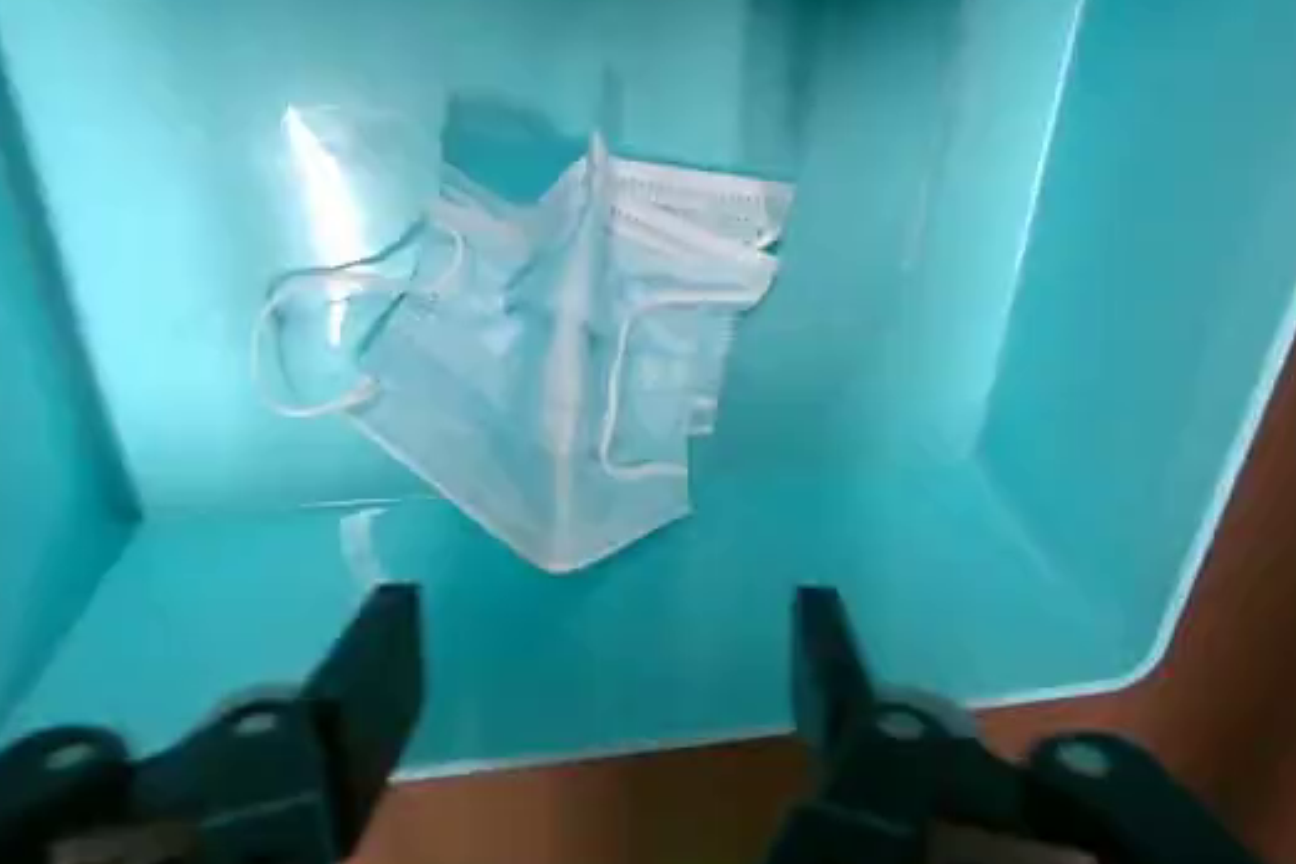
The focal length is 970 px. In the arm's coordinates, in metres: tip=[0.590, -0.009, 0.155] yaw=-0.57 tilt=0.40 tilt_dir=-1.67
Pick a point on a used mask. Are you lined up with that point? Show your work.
Used mask: pixel (572, 336)
Going straight down, the gripper lands at: (554, 307)
Error right in the picture ~ 0.004 m
Error up in the picture ~ -0.006 m
Picture right, in the arm's axes = (cos(yaw), sin(yaw)) = (cos(-0.57), sin(-0.57)) = (0.842, -0.540)
Picture up, in the arm's axes = (-sin(yaw), cos(yaw)) = (0.540, 0.842)
Move = error right * picture right + error up * picture up = 0.004 * (0.842, -0.540) + (-0.006) * (0.540, 0.842) = (0.000, -0.007) m
Target = tip + move = (0.590, -0.009) + (0.000, -0.007) = (0.590, -0.016) m
Distance to move = sqrt(0.000**2 + (-0.007)**2) = 0.007 m
Lined up (within 0.02 m)? 0.007 < 0.02, so yes
